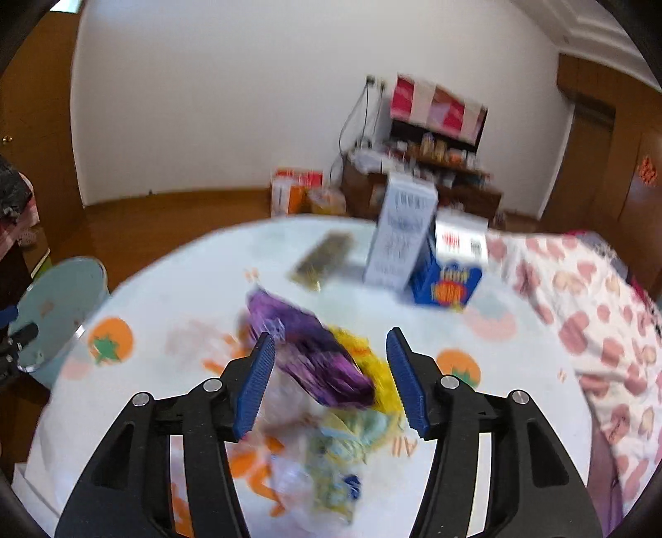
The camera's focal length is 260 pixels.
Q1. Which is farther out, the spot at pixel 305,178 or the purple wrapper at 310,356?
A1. The spot at pixel 305,178.

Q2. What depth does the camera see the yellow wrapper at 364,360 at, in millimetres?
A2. Approximately 155 mm.

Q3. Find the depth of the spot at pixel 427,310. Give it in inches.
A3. Approximately 11.5 in.

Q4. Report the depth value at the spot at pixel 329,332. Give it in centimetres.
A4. Approximately 16.9 cm.

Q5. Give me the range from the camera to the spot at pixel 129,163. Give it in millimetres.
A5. Approximately 1473 mm.

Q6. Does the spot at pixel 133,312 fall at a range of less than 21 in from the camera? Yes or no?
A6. Yes.

